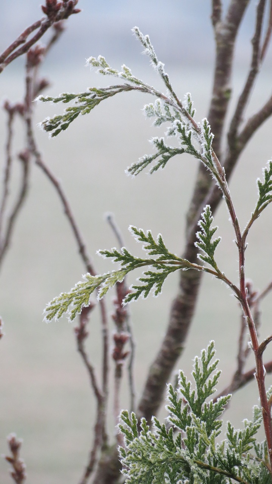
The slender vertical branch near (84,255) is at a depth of 20.6 inches.
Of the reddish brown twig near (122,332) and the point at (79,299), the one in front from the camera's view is the point at (79,299).
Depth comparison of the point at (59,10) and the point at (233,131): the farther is the point at (233,131).
